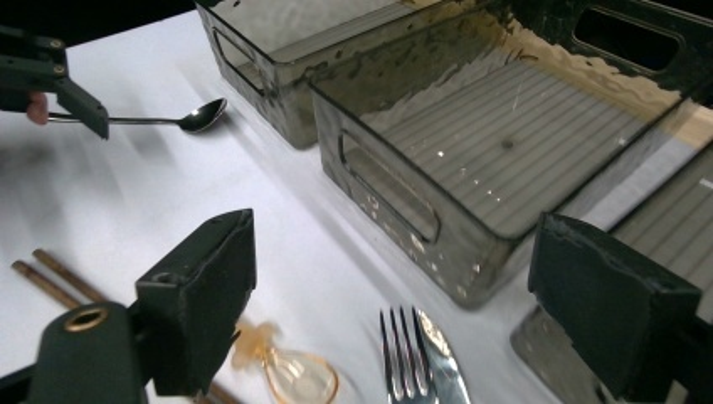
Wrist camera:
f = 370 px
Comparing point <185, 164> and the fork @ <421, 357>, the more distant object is point <185, 164>.
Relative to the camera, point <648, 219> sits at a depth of 24 cm.
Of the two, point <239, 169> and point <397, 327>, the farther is point <239, 169>.
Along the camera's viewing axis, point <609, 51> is 31 cm out.
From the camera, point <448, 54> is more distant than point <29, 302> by 8 cm.
